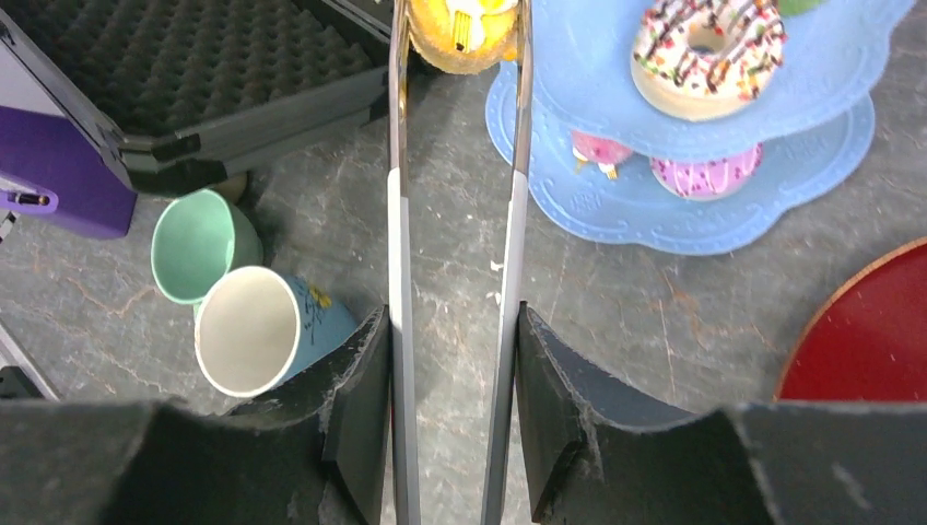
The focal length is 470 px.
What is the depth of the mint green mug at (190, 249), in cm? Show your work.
True span ≈ 9.1 cm
Endpoints: (153, 275), (242, 215)
Span in the image = sqrt((242 - 153)^2 + (275 - 215)^2) = 107 px
Depth = focal length * true span / span in the image = 470 * 9.1 / 107 = 40.0 cm
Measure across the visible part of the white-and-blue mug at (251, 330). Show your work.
True span ≈ 8.8 cm
Endpoints: (200, 365), (315, 288)
Span in the image = sqrt((315 - 200)^2 + (365 - 288)^2) = 138 px
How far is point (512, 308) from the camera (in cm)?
13.7
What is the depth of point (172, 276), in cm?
39.4
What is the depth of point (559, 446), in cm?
7.4
